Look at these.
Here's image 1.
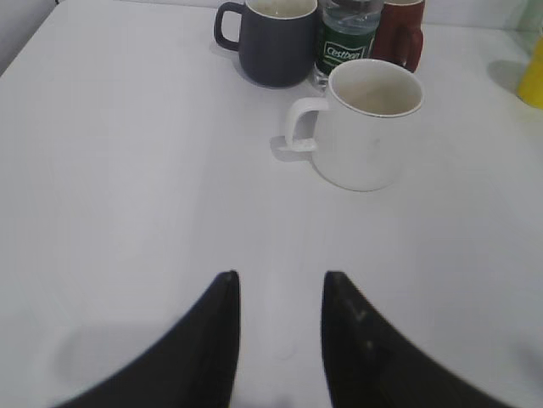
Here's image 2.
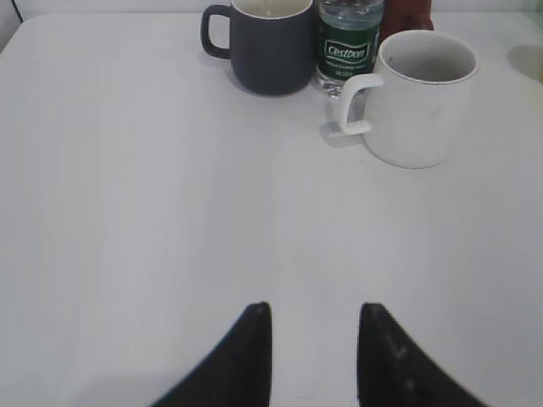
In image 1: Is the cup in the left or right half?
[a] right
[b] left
a
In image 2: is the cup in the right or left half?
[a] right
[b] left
a
